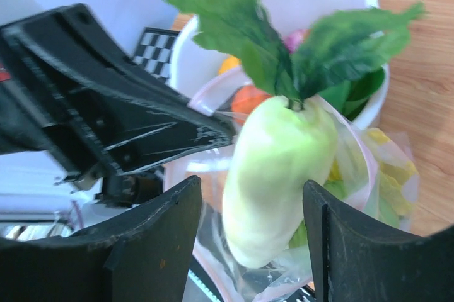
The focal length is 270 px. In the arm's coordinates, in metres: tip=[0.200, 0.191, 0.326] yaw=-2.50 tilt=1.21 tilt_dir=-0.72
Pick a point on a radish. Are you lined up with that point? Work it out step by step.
Radish: at (275, 170)
Going straight down, the gripper lands at: (255, 183)
Error right in the image ≈ 0.012 m
Error up in the image ≈ 0.006 m
Image right, in the arm's axes = (cos(yaw), sin(yaw)) = (cos(-2.50), sin(-2.50)) = (-0.801, -0.598)
Image up, in the arm's axes = (-sin(yaw), cos(yaw)) = (0.598, -0.801)
Move = error right · image right + error up · image up = 0.012 · (-0.801, -0.598) + 0.006 · (0.598, -0.801) = (-0.006, -0.012) m
Goal = tip + move = (0.200, 0.191) + (-0.006, -0.012) = (0.194, 0.179) m
Length of the move = √((-0.006)² + (-0.012)²) = 0.013 m
Lined up (within 0.02 m)? 0.013 < 0.02, so yes
